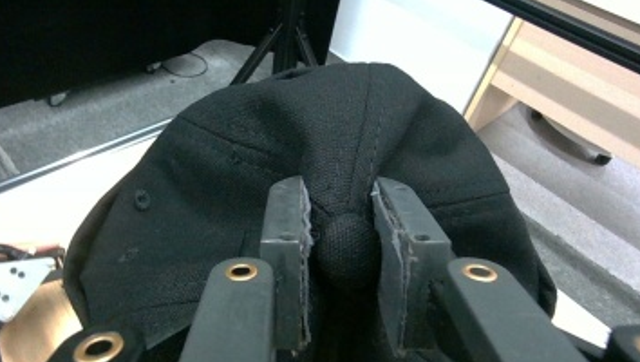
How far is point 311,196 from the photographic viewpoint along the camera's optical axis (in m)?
0.12

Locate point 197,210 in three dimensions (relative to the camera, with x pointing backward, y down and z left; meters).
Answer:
(-0.144, 0.011, 0.045)

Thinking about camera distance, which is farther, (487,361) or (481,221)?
(481,221)

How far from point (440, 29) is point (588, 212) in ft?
2.97

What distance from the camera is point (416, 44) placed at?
1573 mm

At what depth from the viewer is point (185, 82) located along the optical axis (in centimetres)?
173.7

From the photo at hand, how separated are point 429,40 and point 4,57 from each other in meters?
1.49

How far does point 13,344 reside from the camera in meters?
0.39

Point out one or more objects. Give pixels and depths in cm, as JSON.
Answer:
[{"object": "dark fabric", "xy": [221, 165], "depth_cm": 14.1}]

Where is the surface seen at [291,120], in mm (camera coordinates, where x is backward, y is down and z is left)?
(-136, -21, 10)

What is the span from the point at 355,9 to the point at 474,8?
1.785 feet

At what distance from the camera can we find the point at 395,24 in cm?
160.4

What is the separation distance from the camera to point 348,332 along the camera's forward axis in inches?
4.32

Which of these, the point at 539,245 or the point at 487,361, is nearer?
the point at 487,361

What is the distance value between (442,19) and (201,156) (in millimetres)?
1509

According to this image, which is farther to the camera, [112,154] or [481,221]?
[112,154]

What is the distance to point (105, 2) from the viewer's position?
4.409 feet

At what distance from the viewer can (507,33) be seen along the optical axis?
1316 millimetres
